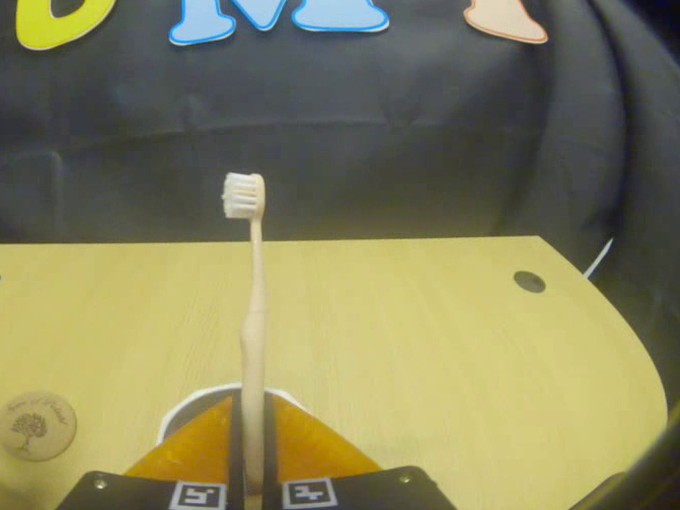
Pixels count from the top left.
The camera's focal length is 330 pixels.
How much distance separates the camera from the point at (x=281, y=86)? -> 44.1 centimetres
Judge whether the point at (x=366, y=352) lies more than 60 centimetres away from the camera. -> No
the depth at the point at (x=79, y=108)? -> 39.9 centimetres
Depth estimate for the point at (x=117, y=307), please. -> 31.8 centimetres
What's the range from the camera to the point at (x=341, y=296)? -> 38.4 centimetres
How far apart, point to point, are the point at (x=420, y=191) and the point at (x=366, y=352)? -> 33.9 centimetres
